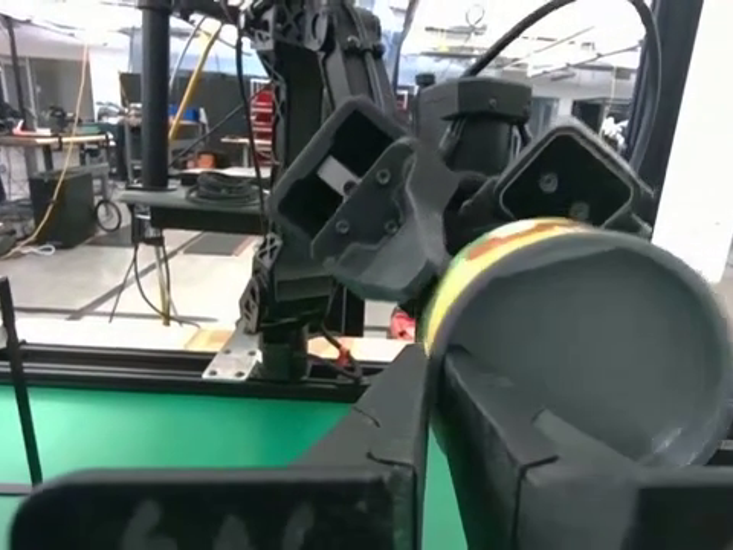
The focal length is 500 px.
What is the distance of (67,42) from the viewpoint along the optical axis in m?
4.439

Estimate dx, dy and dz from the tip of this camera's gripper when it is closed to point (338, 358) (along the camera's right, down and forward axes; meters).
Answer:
(-0.048, 0.079, 0.484)

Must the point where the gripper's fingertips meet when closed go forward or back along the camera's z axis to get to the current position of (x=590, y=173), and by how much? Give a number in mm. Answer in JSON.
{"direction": "forward", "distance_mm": 92}

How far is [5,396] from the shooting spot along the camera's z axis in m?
0.533

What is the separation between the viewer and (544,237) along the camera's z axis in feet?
0.341

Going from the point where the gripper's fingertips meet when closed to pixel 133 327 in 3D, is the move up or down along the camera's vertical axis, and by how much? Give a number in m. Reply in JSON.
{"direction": "down", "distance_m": 0.051}

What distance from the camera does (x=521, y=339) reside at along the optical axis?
0.113 m

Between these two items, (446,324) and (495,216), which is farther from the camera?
(495,216)

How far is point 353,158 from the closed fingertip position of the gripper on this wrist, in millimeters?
110

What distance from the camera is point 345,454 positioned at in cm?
6.0

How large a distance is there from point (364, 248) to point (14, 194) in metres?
5.052

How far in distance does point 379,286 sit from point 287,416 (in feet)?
1.329

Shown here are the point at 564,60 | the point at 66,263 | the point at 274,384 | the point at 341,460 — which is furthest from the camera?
the point at 564,60

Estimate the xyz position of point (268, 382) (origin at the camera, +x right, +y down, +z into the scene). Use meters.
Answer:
(-0.109, 0.120, 0.555)

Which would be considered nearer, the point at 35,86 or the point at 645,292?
the point at 645,292

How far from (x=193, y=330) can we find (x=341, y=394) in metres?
0.259

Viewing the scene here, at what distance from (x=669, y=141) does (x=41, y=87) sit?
5.259 meters

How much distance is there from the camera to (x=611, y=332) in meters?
0.112

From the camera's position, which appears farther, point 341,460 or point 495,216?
point 495,216

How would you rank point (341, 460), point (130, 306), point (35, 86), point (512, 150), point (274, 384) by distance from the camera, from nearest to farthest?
point (341, 460) → point (512, 150) → point (274, 384) → point (130, 306) → point (35, 86)

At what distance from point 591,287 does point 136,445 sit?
47.1 centimetres

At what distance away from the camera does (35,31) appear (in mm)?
4307

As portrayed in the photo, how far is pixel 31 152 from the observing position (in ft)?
13.594

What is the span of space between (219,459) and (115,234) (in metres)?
4.264

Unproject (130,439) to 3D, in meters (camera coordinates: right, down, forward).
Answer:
(-0.223, 0.155, 0.474)

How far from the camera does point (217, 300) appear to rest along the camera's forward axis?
10.094ft

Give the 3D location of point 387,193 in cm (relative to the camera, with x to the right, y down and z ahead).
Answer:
(0.7, -2.8, 17.3)
